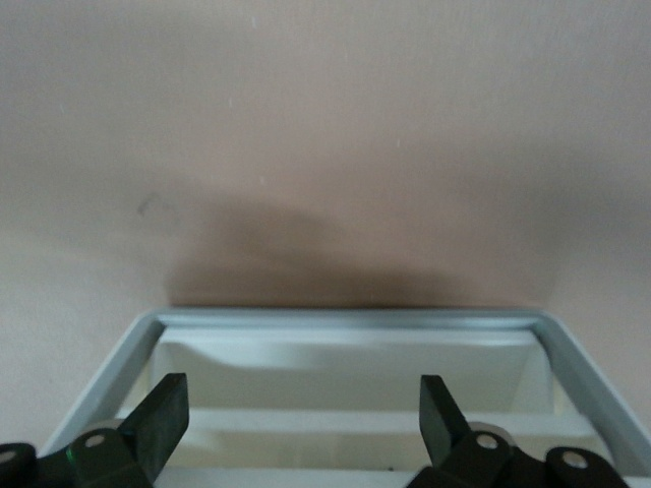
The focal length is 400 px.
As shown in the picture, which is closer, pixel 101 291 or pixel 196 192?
pixel 196 192

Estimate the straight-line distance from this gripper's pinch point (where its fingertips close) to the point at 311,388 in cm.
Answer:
12.7

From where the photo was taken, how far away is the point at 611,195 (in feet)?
0.75

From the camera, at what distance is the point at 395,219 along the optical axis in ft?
0.80

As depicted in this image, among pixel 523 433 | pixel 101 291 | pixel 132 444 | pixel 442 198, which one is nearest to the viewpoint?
pixel 132 444

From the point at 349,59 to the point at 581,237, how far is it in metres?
0.18

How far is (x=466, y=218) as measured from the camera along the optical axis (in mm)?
240

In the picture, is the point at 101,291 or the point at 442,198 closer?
the point at 442,198

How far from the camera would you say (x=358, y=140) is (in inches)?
8.64

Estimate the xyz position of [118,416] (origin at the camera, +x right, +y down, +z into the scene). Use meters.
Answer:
(-0.112, 0.089, 0.208)

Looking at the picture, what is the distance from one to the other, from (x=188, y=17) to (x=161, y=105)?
0.05 meters

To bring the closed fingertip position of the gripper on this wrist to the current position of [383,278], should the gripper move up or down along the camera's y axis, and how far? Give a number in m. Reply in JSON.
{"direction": "up", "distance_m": 0.042}

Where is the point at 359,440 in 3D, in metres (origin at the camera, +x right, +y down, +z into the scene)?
(0.016, 0.101, 0.207)

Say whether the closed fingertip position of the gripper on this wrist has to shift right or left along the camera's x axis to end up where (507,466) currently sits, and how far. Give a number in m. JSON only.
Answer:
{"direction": "right", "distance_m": 0.054}

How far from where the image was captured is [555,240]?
24.4cm

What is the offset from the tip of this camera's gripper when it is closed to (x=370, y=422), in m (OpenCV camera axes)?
(0.032, 0.027, 0.036)

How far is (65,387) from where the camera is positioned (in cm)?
33.3

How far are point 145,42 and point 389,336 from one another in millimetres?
221

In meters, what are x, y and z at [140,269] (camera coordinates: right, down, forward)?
(-0.129, 0.015, 0.270)

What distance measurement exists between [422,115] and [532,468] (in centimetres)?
16.9

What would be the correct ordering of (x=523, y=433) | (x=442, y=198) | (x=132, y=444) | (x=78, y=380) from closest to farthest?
(x=132, y=444) < (x=523, y=433) < (x=442, y=198) < (x=78, y=380)

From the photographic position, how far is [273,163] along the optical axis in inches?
8.98

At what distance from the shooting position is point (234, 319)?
26.9cm

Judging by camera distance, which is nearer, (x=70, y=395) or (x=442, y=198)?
(x=442, y=198)

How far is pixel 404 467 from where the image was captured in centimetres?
22.2

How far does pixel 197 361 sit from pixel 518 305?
0.735 feet

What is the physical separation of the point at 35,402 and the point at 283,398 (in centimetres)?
23.4
